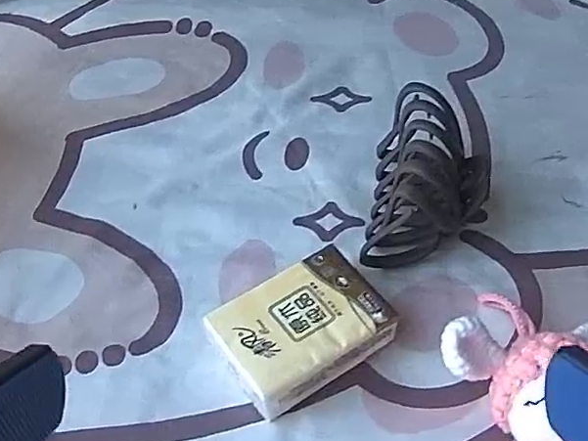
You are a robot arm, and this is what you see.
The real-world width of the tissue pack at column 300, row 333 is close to 7.4 cm.
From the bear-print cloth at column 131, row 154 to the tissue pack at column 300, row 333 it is 17.8 cm.
